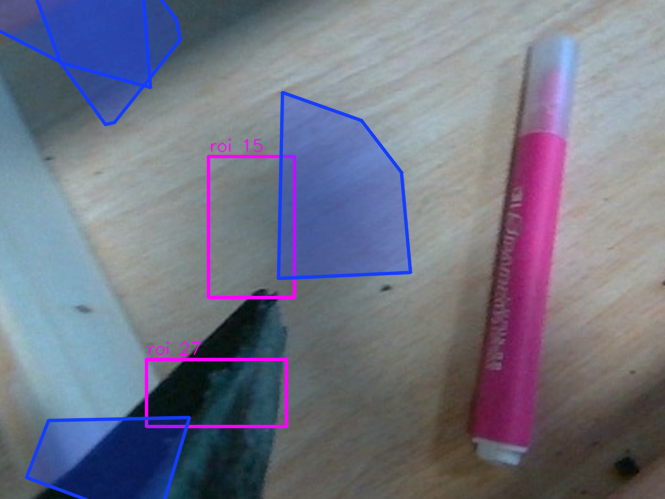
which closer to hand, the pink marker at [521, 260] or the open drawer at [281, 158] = the pink marker
